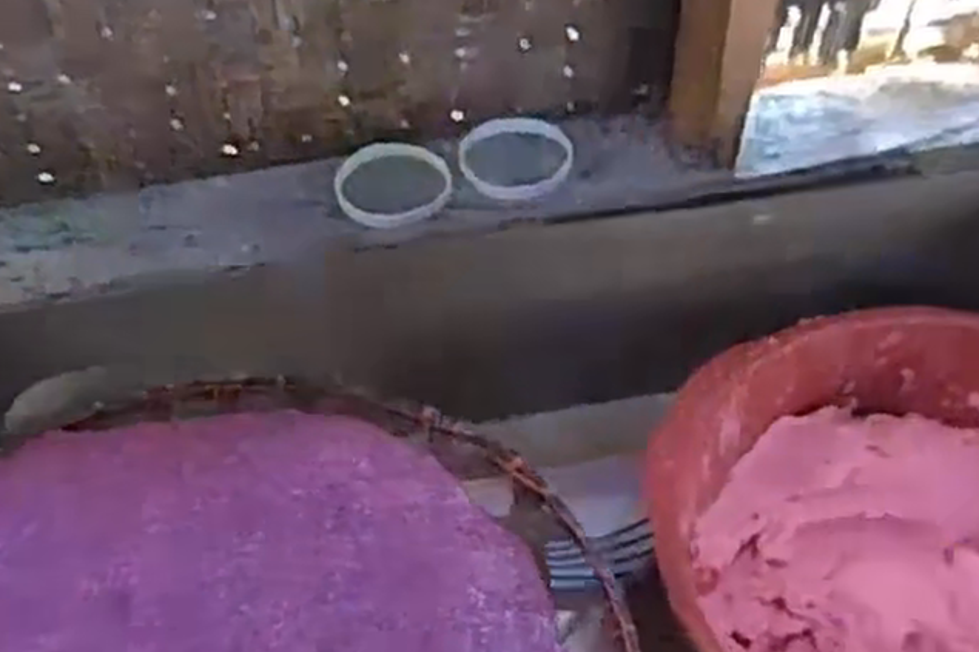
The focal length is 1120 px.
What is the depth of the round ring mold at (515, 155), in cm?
88.9
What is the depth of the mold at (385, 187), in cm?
87.3
